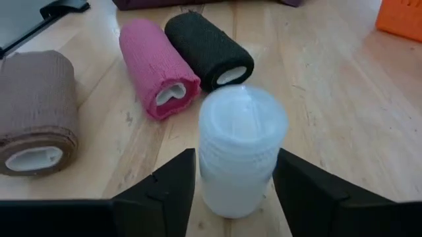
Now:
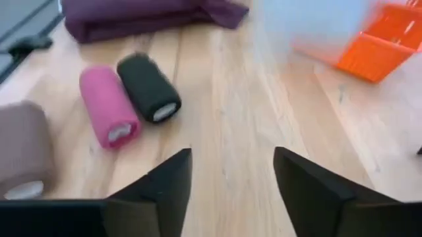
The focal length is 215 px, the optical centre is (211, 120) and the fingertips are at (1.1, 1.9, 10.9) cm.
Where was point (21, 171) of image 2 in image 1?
[31, 128]
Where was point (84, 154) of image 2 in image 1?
[120, 122]
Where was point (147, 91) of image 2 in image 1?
[207, 49]
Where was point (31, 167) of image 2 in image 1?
[46, 125]
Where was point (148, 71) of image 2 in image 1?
[207, 27]
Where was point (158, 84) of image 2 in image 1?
[222, 41]
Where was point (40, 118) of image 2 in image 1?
[66, 70]
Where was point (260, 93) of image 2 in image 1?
[349, 69]
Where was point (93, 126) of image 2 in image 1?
[135, 85]
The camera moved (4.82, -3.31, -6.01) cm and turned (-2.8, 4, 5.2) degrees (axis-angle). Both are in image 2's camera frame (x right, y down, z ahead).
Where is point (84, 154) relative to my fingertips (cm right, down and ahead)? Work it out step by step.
Same point in image 1: (120, 122)
Lens distortion: small
With the camera's turn undone = (120, 122) rotated by (2.8, -4, -5.2) degrees = (102, 121)
Shift in y = 121 − 154 = -33 px
Pixels from centre = 121 − 120 = 1 px
Depth = (focal length × move down − pixels from centre × move ahead) ÷ shift = (215 × (-3.31) − 1 × (-6.01)) ÷ (-33) = (-711.65 − (-6.01)) ÷ (-33) = -705.64 ÷ (-33) = 21.4 cm
Right of the camera ≈ -12.8 cm
Down from the camera ≈ 3.4 cm
From the fingertips = (right, down, depth) − fingertips = (-12.8, 3.4, 21.4) − (1.1, 1.9, 10.9) = (-13.9, 1.5, 10.5) cm
Between the fingers? no
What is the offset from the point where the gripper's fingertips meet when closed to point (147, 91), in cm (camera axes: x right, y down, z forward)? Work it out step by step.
Same point in image 1: (207, 49)
Lens distortion: small
With the camera's turn undone = (207, 49) rotated by (2.8, -4, -5.2) degrees = (185, 38)
Shift in y = 38 − 91 = -53 px
Pixels from centre = 38 − 120 = -82 px
Depth = (focal length × move down − pixels from centre × move ahead) ÷ shift = (215 × (-3.31) − (-82) × (-6.01)) ÷ (-53) = (-711.65 − 492.82) ÷ (-53) = -1204.47 ÷ (-53) = 22.7 cm
Right of the camera = (x − centre x) × depth ÷ focal length = (147 − 211) × 22.7 ÷ 215 = -6.8 cm
Down from the camera = (y − centre y) × depth ÷ focal length = (91 − 120) × 22.7 ÷ 215 = -3.1 cm
From the fingertips = (right, down, depth) − fingertips = (-6.8, -3.1, 22.7) − (1.1, 1.9, 10.9) = (-7.9, -5.0, 11.8) cm
Between the fingers? no
